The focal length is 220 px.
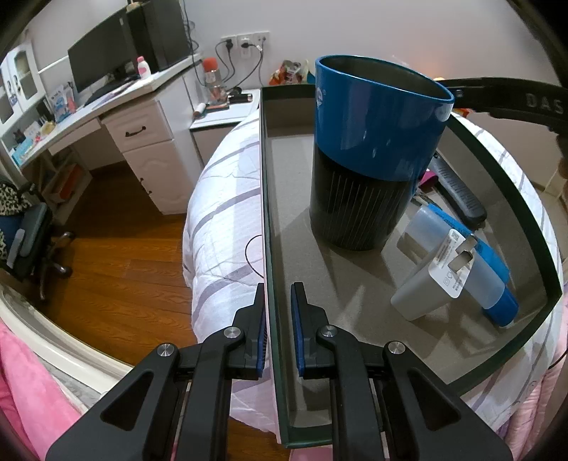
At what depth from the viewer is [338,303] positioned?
0.129 meters

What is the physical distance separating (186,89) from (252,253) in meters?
0.970

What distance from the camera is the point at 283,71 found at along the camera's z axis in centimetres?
84.8

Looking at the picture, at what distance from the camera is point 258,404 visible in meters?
0.109

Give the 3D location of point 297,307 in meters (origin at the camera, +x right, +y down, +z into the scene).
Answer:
(0.009, 0.033, 0.093)

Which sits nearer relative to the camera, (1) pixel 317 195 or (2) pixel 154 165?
(1) pixel 317 195

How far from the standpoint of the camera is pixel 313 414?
0.091 meters

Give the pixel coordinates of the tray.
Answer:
[269,220]

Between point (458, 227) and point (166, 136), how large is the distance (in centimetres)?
89.3

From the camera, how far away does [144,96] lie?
0.564 metres

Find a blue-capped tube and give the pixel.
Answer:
(493, 280)

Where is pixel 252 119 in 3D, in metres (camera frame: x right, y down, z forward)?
(-0.035, -0.153, 0.266)

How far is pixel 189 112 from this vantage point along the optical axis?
0.819 meters

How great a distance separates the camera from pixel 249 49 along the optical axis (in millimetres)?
804

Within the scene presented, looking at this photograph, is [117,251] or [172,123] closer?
[172,123]

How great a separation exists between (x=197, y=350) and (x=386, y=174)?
10.6 cm

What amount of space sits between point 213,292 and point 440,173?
237 millimetres

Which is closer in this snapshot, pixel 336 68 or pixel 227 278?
pixel 336 68

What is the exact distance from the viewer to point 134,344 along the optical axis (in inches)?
28.66
